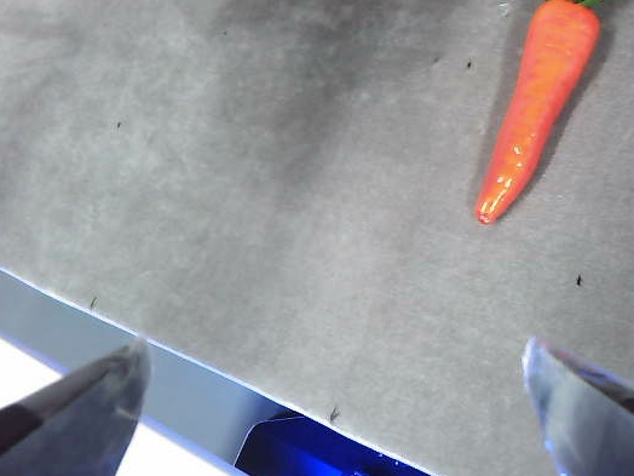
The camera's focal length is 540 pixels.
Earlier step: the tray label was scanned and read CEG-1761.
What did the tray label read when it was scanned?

CEG-1761

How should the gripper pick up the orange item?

Close the fingers gently across its narrow width, near the middle, so that it stays balanced when lifted.

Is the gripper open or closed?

It is open.

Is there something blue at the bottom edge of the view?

Yes, a shiny blue object is partly visible at the bottom edge.

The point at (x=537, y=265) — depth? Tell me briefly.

Roughly 31.2 cm from the viewpoint.

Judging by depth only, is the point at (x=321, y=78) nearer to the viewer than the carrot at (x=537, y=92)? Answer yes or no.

no

